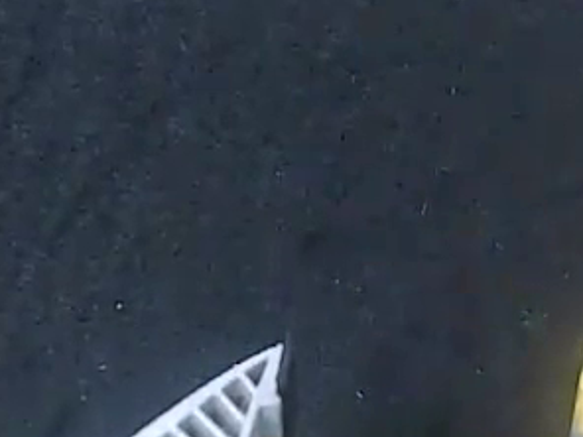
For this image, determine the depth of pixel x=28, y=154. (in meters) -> 0.21 meters
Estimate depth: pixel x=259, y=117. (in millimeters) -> 222 millimeters
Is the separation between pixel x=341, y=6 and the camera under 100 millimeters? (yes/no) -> no
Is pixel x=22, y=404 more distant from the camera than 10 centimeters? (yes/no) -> yes
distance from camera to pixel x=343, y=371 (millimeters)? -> 191 millimeters
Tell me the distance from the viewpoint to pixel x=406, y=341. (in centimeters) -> 20 centimeters
